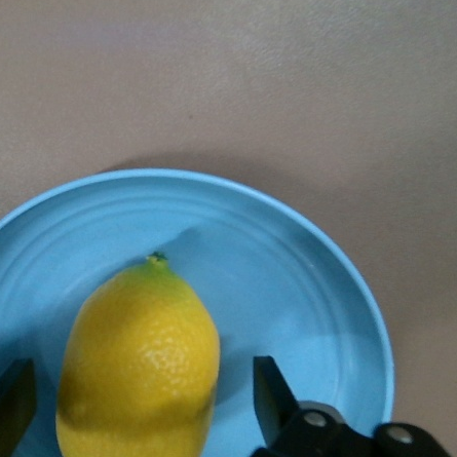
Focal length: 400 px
For alignment with the blue plate @ [283, 295], is a rightward move of the end effector required?
Answer:
yes
How far is the lemon @ [140, 372] from where the fingertips are (metres)?
Answer:
0.04 m
Tell me whether the blue plate @ [283, 295] is above or below the gripper axis in the wrist view, and how far. (in metres)
Answer:
0.03 m up
Need depth of the blue plate @ [283, 295] from the camera. (in metres)
Answer:
0.17 m
